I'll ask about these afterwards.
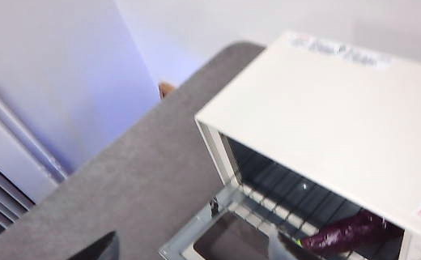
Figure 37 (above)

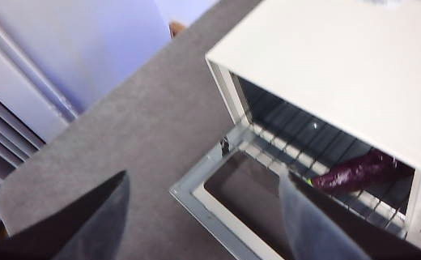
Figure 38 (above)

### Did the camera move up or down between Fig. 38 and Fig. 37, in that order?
up

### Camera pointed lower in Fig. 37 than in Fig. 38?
no

